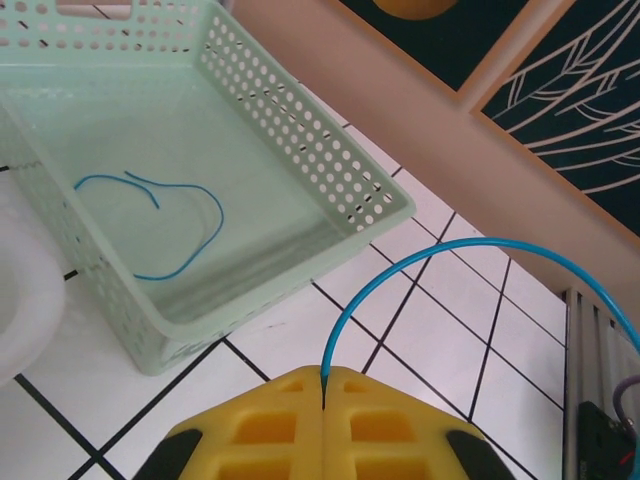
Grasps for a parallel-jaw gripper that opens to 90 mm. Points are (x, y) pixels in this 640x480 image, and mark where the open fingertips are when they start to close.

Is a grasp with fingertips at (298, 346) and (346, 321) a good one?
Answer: No

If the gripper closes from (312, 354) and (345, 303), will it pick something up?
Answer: No

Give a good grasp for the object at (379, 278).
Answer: [[301, 305], [350, 357]]

